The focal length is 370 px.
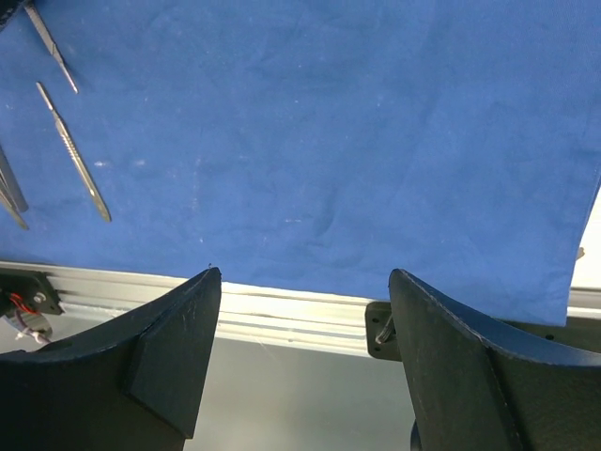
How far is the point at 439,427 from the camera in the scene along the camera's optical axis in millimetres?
93

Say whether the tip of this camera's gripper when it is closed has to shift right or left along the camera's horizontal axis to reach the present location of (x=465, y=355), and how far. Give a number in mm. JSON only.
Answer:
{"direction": "right", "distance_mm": 35}

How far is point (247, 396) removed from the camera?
1.628 feet

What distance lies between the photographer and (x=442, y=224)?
0.273 meters

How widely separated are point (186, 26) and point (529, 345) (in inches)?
10.13

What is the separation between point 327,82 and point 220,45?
0.074 metres

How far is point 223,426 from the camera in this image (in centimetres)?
56.0

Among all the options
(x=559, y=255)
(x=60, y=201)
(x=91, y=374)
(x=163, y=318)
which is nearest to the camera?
(x=91, y=374)

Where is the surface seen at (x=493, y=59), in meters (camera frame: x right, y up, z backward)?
(0.105, 0.097, -0.206)

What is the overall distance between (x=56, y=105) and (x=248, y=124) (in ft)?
0.569

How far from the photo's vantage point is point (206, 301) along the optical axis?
127 millimetres

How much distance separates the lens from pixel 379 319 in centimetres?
34.1

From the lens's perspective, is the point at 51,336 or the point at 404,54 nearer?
the point at 404,54

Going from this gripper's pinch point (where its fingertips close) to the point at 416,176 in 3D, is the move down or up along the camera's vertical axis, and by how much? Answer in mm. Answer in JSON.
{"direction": "up", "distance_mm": 56}

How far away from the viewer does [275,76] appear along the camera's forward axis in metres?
0.244

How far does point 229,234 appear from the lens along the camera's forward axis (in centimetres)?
33.8

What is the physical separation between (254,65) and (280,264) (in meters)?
0.172

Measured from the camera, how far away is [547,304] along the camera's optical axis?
0.279 meters

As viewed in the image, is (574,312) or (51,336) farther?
(51,336)

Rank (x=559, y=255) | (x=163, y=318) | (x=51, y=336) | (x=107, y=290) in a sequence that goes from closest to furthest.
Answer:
(x=163, y=318) < (x=559, y=255) < (x=107, y=290) < (x=51, y=336)

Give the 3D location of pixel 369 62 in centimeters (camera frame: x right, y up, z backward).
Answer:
(3.8, 10.3, -22.4)

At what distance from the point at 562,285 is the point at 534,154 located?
0.105 meters

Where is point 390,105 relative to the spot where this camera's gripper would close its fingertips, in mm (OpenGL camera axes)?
(54, 98, -87)

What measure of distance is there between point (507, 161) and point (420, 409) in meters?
0.185

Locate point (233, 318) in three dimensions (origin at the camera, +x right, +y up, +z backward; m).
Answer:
(-0.083, -0.097, -0.411)

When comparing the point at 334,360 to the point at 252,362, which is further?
the point at 252,362

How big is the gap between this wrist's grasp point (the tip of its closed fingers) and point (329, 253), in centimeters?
17.0
